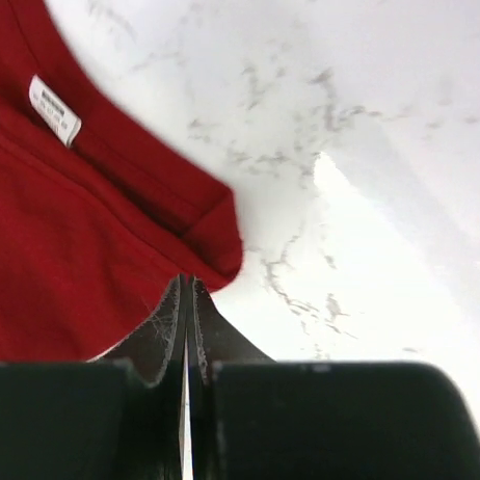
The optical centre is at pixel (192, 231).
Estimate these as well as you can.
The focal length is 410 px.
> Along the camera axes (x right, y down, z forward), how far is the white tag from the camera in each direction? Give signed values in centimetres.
(-5.9, -5.1, 17.9)
